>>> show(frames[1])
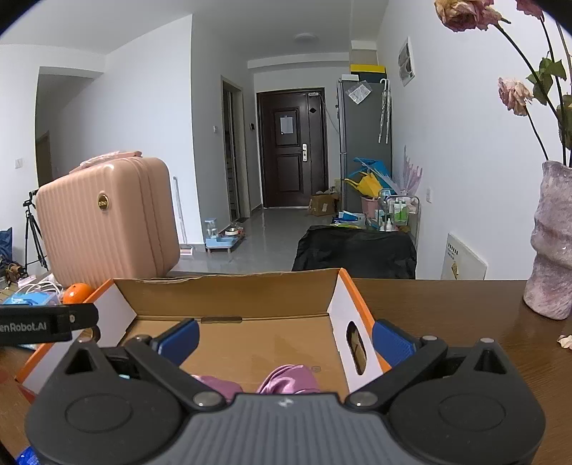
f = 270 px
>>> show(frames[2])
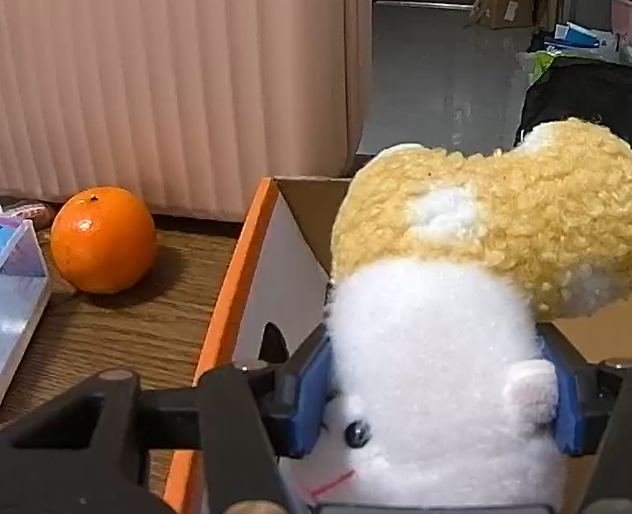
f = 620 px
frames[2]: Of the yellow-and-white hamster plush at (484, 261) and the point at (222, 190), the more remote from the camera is the point at (222, 190).
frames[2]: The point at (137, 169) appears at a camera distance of 0.4m.
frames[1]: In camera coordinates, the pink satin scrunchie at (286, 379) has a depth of 0.2m.
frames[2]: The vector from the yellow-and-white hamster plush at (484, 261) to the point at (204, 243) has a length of 0.3m.
